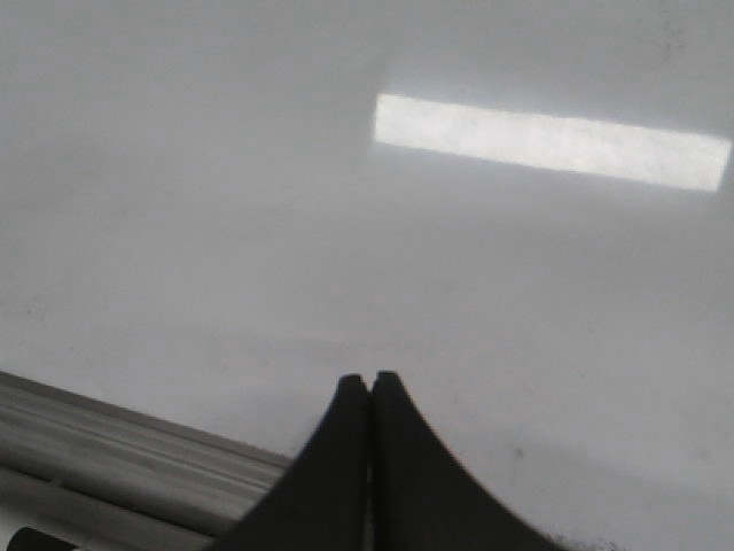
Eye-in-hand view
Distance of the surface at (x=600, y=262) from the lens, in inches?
approx. 7.2in
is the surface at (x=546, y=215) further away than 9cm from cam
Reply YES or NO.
YES
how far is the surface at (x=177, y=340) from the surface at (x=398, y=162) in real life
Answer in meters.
approx. 0.098m
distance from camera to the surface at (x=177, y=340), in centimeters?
approx. 19.2cm
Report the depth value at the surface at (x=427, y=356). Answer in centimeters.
approx. 18.3cm
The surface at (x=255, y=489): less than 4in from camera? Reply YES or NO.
NO
